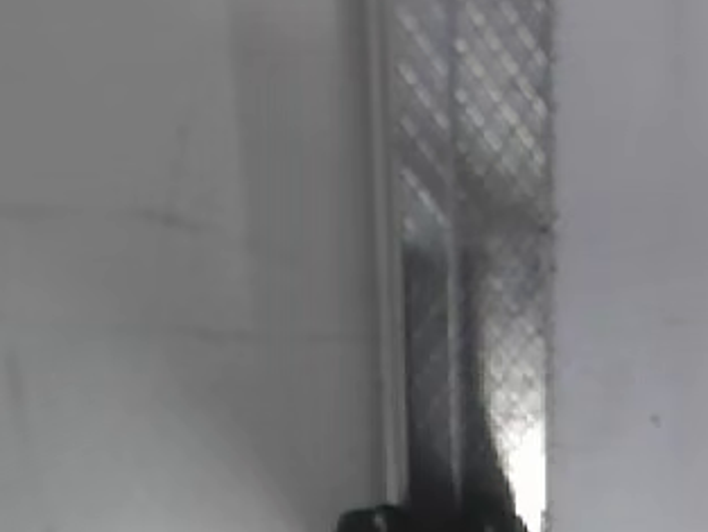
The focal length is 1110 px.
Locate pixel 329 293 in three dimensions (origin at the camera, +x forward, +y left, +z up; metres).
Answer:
(0.115, 0.003, -0.003)

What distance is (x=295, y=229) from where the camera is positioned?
4.50 inches

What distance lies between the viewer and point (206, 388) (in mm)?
119

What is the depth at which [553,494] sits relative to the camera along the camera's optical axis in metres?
0.12

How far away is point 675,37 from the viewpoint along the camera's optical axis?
0.11 meters

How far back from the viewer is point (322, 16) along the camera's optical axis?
108mm

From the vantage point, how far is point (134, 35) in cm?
10.9

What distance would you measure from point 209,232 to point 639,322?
0.153 feet

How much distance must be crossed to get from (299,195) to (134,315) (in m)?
0.02

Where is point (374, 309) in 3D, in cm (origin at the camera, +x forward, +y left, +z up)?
(11.4, -0.2, -0.4)

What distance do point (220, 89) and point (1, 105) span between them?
2.1 cm

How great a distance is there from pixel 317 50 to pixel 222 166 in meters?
0.01

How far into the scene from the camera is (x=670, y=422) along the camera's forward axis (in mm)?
122

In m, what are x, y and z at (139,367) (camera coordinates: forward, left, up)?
(0.117, 0.023, -0.011)

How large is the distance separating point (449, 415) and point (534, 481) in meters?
0.01

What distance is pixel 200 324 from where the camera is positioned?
11.7 cm

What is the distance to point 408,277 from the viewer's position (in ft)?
0.35

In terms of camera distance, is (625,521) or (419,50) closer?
(419,50)
